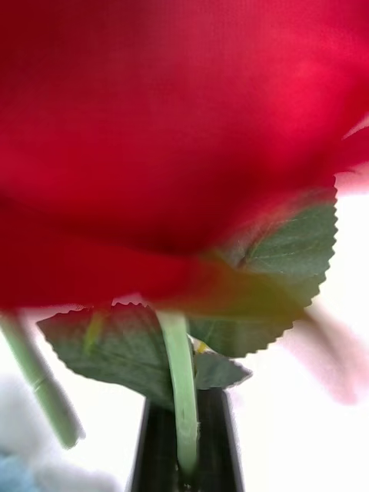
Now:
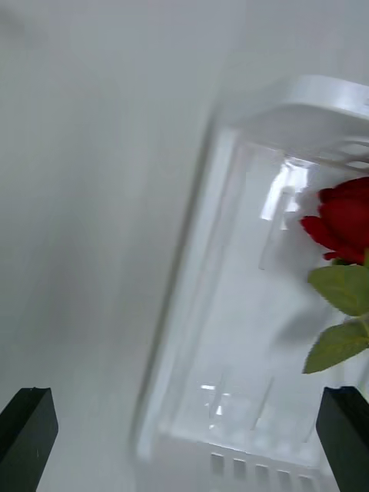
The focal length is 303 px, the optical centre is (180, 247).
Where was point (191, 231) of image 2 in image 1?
out of view
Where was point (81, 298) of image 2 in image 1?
out of view
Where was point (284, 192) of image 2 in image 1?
out of view
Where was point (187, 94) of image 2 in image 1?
out of view
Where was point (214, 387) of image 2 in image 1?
out of view
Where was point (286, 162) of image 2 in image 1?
out of view
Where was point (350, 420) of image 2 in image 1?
on the gripper
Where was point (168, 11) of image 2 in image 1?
out of view
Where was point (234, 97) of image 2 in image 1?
out of view
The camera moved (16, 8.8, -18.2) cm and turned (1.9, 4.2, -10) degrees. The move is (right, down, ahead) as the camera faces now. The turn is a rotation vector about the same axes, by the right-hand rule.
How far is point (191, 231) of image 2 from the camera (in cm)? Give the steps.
Same point in image 1: out of view, so can't triangulate
Depth by eye ≈ 28.8 cm
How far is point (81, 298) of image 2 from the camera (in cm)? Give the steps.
Same point in image 1: out of view, so can't triangulate
Depth by eye ≈ 31.3 cm
